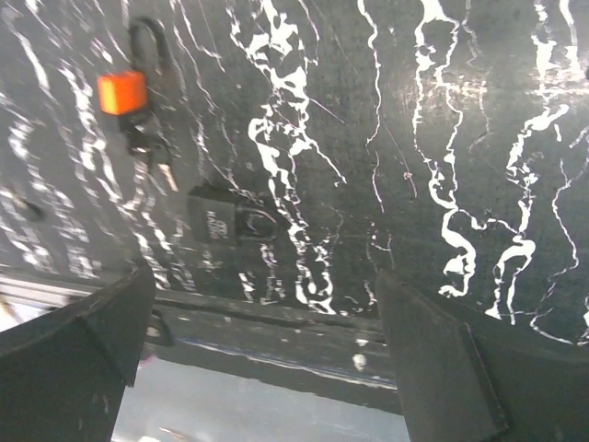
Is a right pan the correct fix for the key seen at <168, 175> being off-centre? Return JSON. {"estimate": "no"}
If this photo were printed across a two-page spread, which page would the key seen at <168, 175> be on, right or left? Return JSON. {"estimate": "left"}
